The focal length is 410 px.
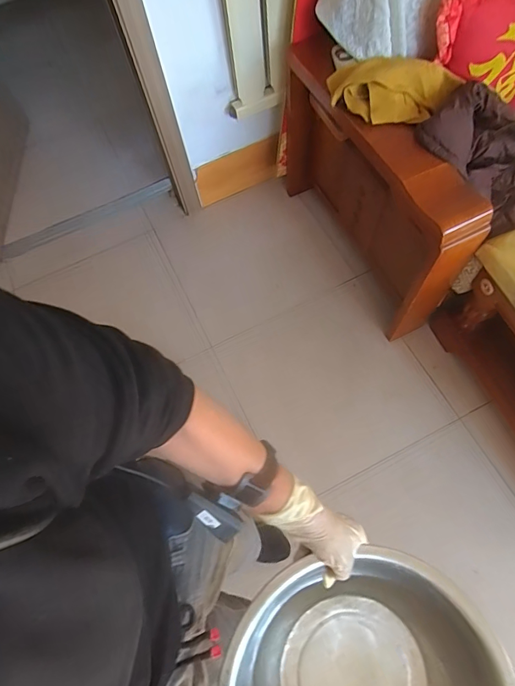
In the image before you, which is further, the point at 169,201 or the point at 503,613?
the point at 169,201

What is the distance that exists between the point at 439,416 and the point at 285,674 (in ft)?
3.010

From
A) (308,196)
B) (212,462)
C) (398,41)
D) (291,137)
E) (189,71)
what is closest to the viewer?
(212,462)

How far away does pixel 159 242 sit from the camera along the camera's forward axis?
1.548 meters

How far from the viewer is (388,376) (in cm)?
133.5

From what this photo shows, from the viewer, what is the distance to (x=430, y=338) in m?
1.324

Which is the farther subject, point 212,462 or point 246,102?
point 246,102

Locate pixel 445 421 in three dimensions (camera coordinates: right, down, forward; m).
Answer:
(0.563, 0.236, 1.229)

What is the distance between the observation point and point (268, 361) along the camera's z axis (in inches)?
54.97

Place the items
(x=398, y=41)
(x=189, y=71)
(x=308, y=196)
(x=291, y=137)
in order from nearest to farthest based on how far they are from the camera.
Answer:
(x=398, y=41)
(x=189, y=71)
(x=291, y=137)
(x=308, y=196)

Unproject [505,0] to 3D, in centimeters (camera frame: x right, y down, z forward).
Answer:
(55.4, -76.5, 91.7)

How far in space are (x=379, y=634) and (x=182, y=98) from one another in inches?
56.03

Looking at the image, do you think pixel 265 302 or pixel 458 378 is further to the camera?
pixel 265 302

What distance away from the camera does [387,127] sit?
0.993 meters

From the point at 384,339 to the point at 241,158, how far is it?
2.736 ft

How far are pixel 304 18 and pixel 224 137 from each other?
410 mm

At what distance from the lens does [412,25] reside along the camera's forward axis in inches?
38.72

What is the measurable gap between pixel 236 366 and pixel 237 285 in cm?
30.4

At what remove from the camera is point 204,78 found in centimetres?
123.4

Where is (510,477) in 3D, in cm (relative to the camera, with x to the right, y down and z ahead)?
(73.5, 39.2, 119.1)

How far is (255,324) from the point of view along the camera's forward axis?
55.95 inches

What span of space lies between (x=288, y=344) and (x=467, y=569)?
825 mm

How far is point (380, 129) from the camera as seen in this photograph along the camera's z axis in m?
0.997
